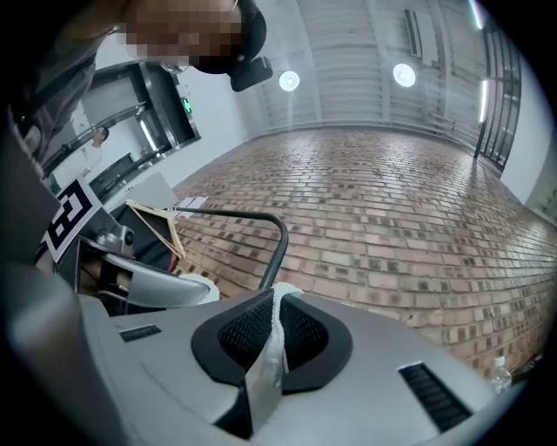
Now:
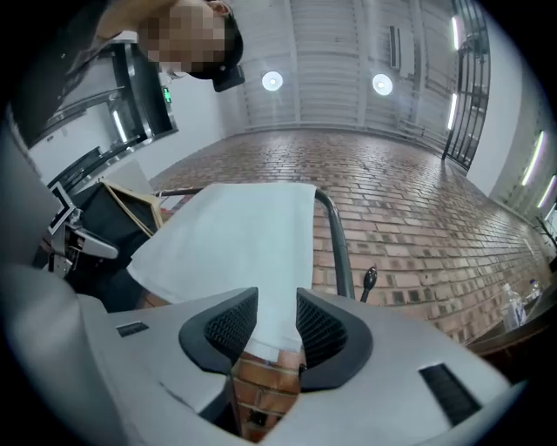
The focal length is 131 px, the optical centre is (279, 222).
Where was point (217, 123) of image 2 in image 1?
[238, 127]
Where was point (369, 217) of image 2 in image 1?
[361, 237]
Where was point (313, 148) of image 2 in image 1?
[327, 151]
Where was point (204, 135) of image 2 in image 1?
[226, 140]
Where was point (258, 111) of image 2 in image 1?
[278, 111]
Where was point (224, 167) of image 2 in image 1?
[238, 176]
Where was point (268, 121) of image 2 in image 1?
[289, 121]
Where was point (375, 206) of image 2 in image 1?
[374, 223]
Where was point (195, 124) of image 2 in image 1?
[217, 130]
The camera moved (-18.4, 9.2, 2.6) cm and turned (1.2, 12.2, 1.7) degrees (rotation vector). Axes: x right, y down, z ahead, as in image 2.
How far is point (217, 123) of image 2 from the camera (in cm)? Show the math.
Match in image 1: (238, 127)
Lens distortion: too large to triangulate
Depth ≈ 279.0 cm
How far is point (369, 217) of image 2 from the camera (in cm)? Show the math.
Match in image 1: (361, 237)
Lens distortion: too large to triangulate
Depth ≈ 55.2 cm
